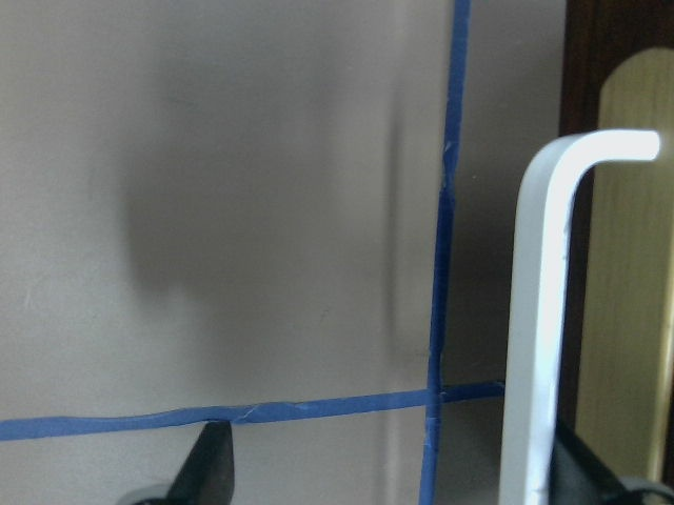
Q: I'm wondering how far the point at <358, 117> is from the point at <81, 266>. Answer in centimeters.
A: Best guess: 15.5 cm.
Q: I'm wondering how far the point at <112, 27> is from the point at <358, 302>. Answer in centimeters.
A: Best guess: 17.9 cm.
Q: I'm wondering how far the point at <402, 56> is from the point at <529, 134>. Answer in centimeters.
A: Best guess: 9.2 cm.
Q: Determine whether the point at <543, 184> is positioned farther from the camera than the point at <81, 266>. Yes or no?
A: No
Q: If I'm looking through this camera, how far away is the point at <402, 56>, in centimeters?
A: It's roughly 26.1 cm from the lens.
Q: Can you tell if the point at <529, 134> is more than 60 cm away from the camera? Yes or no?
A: No
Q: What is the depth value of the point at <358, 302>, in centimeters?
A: Close to 27.2 cm.
